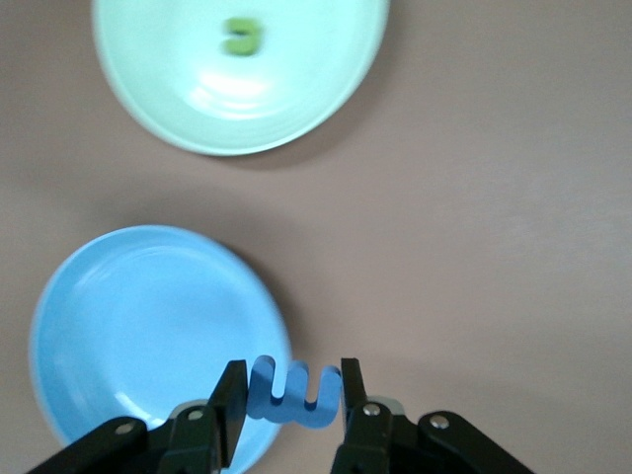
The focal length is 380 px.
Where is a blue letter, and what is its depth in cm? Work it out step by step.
Position in the image: (293, 395)
Opposite edges: (289, 421), (299, 362)
Span in the image = √((299 − 289)² + (421 − 362)²) = 60 px
True span ≈ 2.3 cm
Depth = focal length × true span / span in the image = 380 × 2.3 / 60 = 14.6 cm
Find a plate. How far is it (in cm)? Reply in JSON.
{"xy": [295, 108], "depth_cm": 26.5}
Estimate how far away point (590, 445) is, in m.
0.260
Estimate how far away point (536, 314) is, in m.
0.259
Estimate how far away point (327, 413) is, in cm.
14.9
